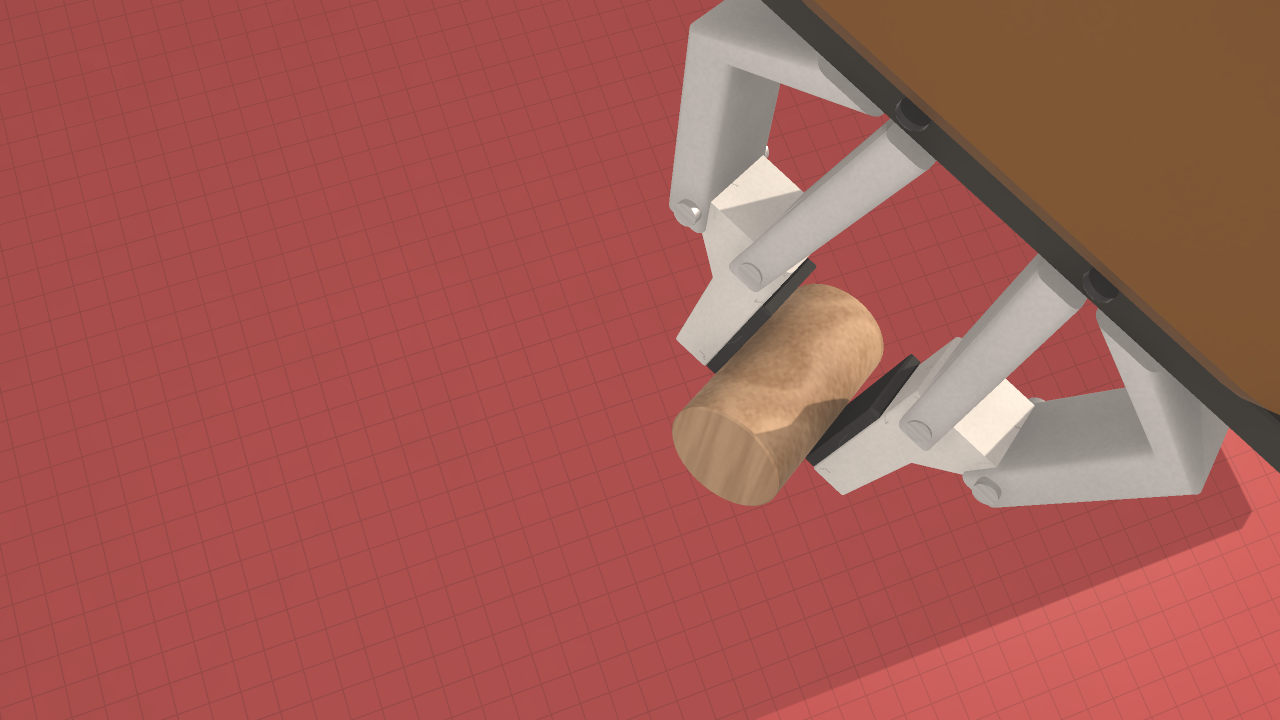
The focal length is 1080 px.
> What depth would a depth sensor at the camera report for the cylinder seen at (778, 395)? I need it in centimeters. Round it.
Approximately 20 cm
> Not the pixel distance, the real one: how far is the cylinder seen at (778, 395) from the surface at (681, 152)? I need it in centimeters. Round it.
Approximately 5 cm
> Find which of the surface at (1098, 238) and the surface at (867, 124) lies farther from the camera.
The surface at (867, 124)
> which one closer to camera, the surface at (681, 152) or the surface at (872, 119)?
The surface at (681, 152)
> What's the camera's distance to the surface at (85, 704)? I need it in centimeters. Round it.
Approximately 102 cm
